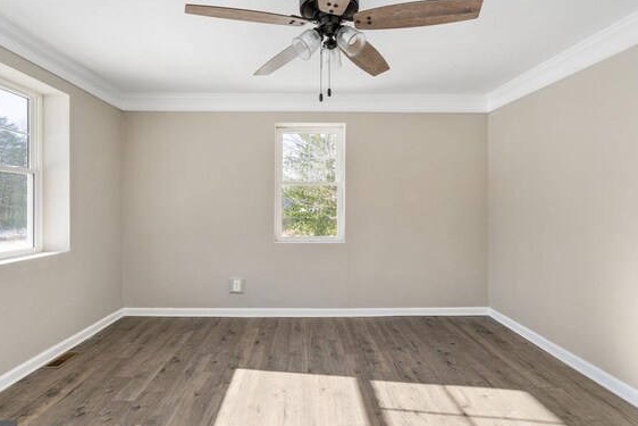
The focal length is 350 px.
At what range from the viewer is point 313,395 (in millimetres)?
2299

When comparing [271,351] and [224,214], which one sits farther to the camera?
[224,214]

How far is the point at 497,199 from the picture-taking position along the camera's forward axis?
3.77 meters

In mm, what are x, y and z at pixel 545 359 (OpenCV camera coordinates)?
(1801, 1166, 2920)

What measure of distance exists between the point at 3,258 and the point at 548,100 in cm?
443

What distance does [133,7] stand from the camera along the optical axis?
1998 millimetres

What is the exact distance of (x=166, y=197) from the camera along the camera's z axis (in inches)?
147

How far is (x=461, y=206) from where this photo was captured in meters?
3.91

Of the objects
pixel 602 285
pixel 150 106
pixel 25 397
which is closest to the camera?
pixel 25 397

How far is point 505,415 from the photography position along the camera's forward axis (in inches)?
85.5

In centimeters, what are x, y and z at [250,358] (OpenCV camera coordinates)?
(-56, 116, 281)

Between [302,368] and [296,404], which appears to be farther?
[302,368]

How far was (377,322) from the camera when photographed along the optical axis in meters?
3.69

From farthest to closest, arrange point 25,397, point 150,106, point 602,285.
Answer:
point 150,106
point 602,285
point 25,397

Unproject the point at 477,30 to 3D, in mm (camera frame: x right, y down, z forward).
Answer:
(1062, -1235, 2382)

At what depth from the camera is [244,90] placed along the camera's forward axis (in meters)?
3.52

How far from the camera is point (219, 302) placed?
12.4ft

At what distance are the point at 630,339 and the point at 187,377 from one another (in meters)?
2.95

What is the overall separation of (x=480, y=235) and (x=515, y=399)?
1.93 metres

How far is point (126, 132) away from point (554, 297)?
439cm

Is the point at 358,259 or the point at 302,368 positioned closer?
the point at 302,368

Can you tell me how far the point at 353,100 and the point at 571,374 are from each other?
9.86ft

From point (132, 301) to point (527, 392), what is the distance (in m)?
3.68
